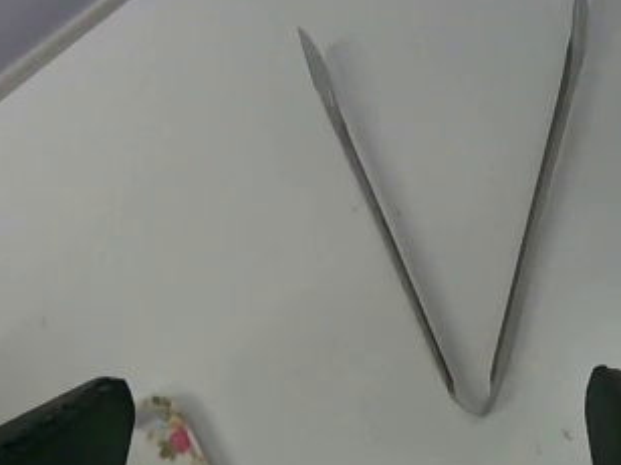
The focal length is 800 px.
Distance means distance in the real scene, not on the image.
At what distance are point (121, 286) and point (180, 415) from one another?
0.107 metres

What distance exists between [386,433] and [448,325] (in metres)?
0.073

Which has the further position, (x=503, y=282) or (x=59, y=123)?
(x=59, y=123)

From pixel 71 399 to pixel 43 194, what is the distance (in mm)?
513

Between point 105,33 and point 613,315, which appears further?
point 105,33

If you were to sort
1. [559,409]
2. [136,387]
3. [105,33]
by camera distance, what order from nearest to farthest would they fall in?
[559,409], [136,387], [105,33]

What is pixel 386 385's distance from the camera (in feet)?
1.515

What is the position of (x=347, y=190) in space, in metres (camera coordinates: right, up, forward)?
(0.025, 0.027, 0.516)

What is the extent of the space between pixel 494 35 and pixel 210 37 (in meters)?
0.213

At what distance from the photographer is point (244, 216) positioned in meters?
0.540

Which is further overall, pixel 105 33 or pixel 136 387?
pixel 105 33

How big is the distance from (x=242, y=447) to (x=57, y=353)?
16.0cm

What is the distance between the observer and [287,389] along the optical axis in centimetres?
48.5

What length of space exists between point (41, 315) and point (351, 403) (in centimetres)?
24.4

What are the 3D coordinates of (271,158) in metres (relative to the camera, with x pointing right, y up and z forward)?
(-0.026, 0.050, 0.548)

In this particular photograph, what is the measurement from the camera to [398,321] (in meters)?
0.472

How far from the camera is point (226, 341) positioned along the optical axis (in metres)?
0.512

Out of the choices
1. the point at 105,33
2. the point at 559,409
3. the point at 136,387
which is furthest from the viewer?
the point at 105,33

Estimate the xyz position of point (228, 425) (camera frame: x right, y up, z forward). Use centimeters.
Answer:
(-5.0, -11.9, 49.1)

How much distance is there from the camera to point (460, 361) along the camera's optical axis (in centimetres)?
44.9

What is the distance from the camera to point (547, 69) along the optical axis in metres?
0.491

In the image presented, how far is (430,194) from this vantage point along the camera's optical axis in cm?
49.2

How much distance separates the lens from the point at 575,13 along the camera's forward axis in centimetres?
49.3
